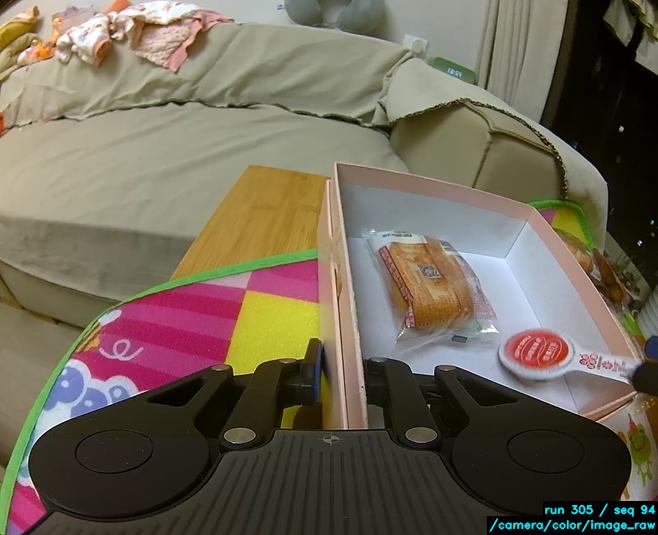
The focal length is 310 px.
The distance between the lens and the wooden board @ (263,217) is 27.1cm.
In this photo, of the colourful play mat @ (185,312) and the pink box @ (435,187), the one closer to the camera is the colourful play mat.
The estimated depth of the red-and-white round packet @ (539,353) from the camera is 15.9cm.
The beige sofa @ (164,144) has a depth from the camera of 50.3cm.
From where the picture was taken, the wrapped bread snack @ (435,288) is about 17.7cm away.
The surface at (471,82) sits 72.7cm from the camera.
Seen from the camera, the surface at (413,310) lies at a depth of 17.0cm.
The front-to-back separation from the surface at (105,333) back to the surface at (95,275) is 27.9cm.
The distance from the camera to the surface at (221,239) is 23.8cm.
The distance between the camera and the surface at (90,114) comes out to 71.0cm.
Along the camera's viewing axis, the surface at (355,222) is 22.8cm out.
